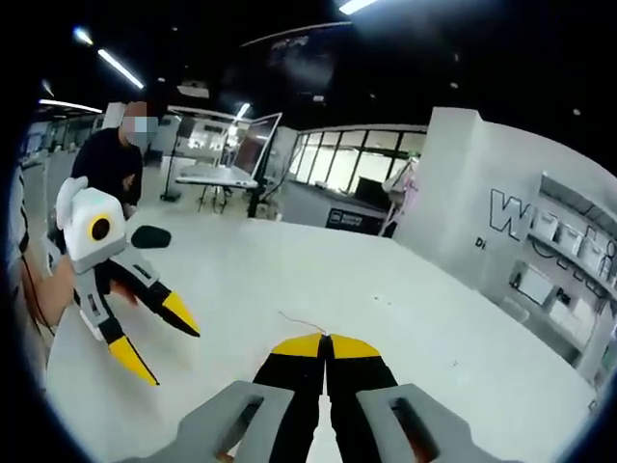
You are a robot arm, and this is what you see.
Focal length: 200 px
The surface at (364, 211) from the surface at (229, 93), distance? (in centimeters) No need to be exact. Answer in a sentence.
It comes to 416 centimetres.
Measure how far the surface at (469, 336) and the surface at (496, 265) are from each other. (in centimeters) No need to be exact. Tell me briefly.
About 113 centimetres, straight-line.
Which one is more in the foreground, the surface at (335, 352) or the surface at (364, 211)? Answer in a sentence.
The surface at (335, 352) is closest.
How far from the surface at (259, 337) is the surface at (292, 191)? (in centimeters) No need to be exact. Tell me briefly.
About 298 centimetres apart.
Seen from the camera, which is farther off, the surface at (496, 265) or the surface at (229, 93)? Tell me briefly.
the surface at (229, 93)
the depth at the surface at (259, 337)? (in centimeters) No need to be exact. Tell me briefly.
25 centimetres or so.
What's the distance from my viewpoint to the surface at (292, 191)? (in centimeters) No need to be exact. Answer in a sentence.
It's roughly 307 centimetres from the lens.
what is distance of the surface at (469, 336) to the camera
(in centimeters) No need to be exact. Answer in a sentence.
It's roughly 38 centimetres from the lens.
